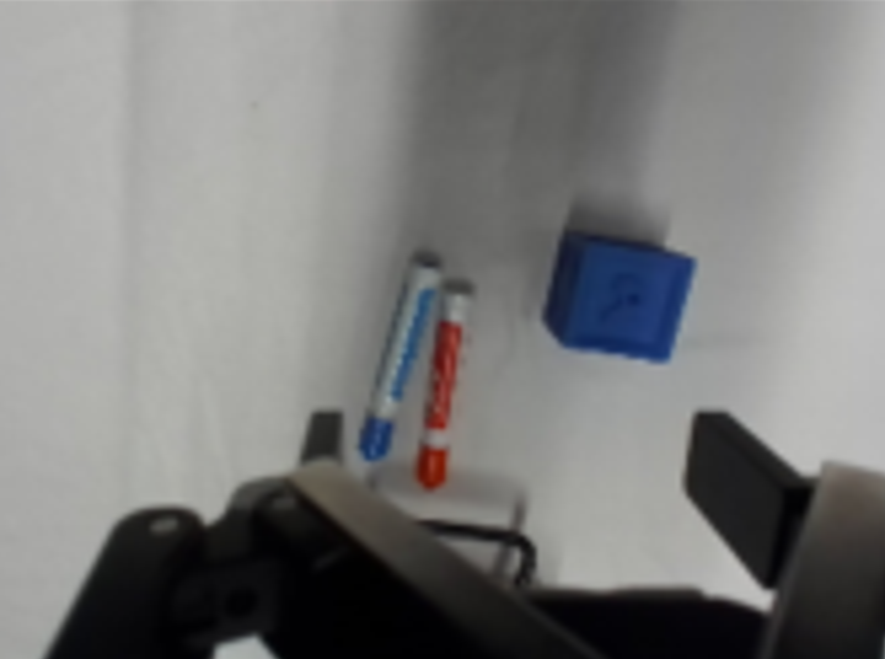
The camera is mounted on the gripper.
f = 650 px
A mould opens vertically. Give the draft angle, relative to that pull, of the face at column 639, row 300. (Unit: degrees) 89
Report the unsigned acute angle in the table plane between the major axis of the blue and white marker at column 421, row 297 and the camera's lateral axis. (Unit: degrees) 73
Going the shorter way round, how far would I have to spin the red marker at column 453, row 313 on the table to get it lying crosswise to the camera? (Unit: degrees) 83
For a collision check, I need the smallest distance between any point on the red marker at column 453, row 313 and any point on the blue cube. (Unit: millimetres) 42
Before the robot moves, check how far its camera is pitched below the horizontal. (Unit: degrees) 77
